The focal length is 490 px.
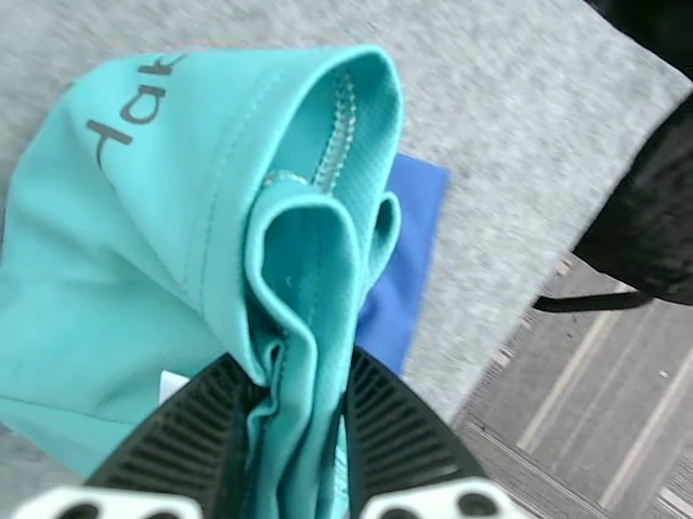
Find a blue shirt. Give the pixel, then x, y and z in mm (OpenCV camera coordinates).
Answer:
(407,250), at (35, -2, 252)

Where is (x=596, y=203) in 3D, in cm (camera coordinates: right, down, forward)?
(14.7, -2.9, 28.5)

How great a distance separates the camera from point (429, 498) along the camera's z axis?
7.5cm

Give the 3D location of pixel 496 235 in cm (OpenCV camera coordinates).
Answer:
(8.7, -1.1, 27.4)

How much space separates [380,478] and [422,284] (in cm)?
17.7

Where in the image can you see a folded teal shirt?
(184, 216)

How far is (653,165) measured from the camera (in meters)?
0.45

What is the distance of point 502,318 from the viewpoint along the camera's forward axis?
0.27 m

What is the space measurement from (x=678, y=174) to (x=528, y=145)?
270mm

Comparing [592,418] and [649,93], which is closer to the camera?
[649,93]

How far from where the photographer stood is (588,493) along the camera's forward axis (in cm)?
109.4

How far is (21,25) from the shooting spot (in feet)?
0.75

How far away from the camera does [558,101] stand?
0.28 metres

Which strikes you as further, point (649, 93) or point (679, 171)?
point (679, 171)

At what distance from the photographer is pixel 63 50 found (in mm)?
234

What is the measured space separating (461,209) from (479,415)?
35.28 inches

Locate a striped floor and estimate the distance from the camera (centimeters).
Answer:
(606, 423), 110.2 centimeters

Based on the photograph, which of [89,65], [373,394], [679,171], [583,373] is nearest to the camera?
[373,394]

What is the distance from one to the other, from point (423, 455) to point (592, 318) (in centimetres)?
115.3

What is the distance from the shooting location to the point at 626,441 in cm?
111.0
